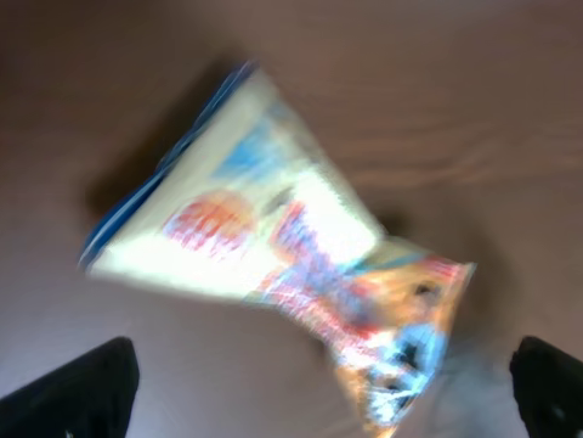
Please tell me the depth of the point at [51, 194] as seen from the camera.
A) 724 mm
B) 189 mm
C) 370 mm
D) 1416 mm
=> B)
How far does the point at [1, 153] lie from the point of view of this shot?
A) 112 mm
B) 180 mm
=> B)
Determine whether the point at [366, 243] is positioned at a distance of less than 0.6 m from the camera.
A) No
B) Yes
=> B)
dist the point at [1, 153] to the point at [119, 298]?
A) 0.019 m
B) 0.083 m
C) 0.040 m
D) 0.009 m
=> B)
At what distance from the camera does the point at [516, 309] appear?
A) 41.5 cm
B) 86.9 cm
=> A)
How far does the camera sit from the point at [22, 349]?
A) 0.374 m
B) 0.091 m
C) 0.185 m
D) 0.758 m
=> C)
